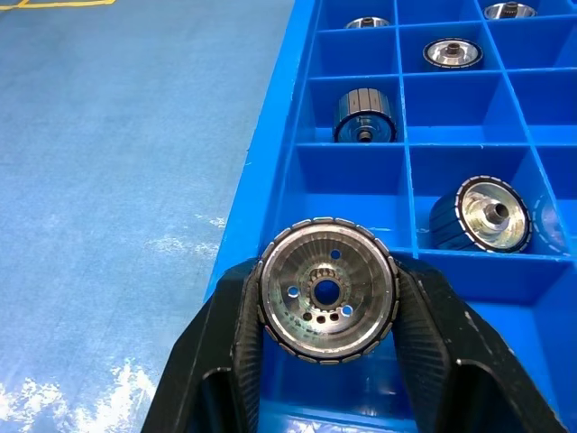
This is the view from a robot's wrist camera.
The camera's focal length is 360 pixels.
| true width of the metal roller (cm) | 3.6 |
